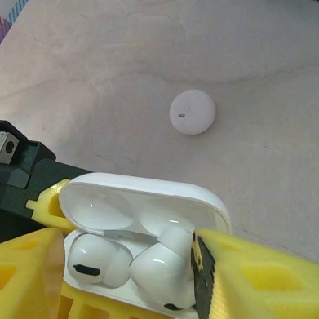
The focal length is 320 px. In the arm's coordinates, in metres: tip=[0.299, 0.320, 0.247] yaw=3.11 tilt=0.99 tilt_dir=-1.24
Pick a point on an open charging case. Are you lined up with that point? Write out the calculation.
Open charging case: pixel (110, 209)
Going straight down, the gripper lands at: (146, 247)
Gap right in the image ≈ -0.010 m
Gap up in the image ≈ 0.013 m
Image right, in the arm's axes = (cos(yaw), sin(yaw)) = (cos(3.11), sin(3.11)) = (-1.000, 0.032)
Image up, in the arm's axes = (-sin(yaw), cos(yaw)) = (-0.032, -1.000)
Move = gap right · image right + gap up · image up = -0.010 · (-1.000, 0.032) + 0.013 · (-0.032, -1.000) = (0.010, -0.013) m
New position = tip + move = (0.299, 0.320) + (0.010, -0.013) = (0.309, 0.307) m
Distance to move = √(0.010² + (-0.013)²) = 0.016 m
Lined up (within 0.02 m)? 0.016 < 0.02, so yes
